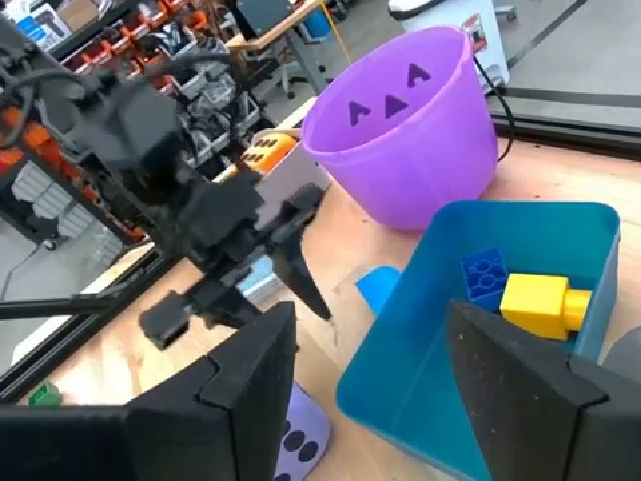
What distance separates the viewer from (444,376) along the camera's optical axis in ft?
1.027

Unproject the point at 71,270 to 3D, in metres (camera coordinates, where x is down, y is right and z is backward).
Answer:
(0.235, -1.945, -3.375)

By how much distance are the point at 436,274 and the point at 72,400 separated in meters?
0.506

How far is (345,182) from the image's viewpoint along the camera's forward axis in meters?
0.404

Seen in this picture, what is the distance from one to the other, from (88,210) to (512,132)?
2.610 meters

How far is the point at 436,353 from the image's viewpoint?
32.9 centimetres

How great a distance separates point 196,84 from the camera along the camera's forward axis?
2108 mm

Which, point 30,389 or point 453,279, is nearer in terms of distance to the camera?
point 453,279

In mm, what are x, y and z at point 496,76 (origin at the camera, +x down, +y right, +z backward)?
(-811, 871, -2111)

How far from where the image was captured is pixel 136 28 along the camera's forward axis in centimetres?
194.7

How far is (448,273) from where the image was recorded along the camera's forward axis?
1.106ft

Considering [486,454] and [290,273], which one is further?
[290,273]

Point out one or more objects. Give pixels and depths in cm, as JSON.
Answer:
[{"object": "blue brick", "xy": [484, 278], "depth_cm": 32.4}]

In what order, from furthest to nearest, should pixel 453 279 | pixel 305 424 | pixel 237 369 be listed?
pixel 453 279 > pixel 305 424 > pixel 237 369

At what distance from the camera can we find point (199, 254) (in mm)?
321

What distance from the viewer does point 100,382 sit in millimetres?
555

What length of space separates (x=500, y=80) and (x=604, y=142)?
2004 mm

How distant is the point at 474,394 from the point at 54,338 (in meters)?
0.750
